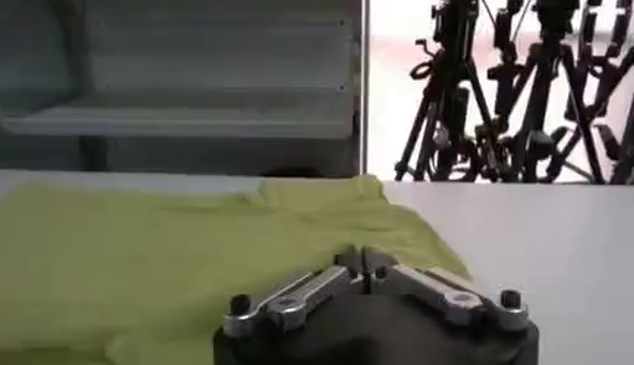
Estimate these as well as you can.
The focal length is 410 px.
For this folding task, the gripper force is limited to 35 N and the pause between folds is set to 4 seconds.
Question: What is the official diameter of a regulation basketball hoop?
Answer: 18 inches (about 45.7 cm)

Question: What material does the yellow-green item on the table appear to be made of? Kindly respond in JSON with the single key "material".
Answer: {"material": "fabric"}

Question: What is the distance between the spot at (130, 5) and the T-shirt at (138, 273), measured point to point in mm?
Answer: about 1185 mm

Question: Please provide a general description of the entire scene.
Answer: A piece of yellow-green fabric lies spread on a white tabletop, with a dark gripper with metallic linkages in the foreground. Behind the table, a grey shelving unit stands on the left, and several black tripod-like stands appear against a bright background on the right.

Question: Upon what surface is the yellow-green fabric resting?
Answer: The yellow-green fabric is resting on a white tabletop.

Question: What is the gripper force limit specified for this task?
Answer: 35 N

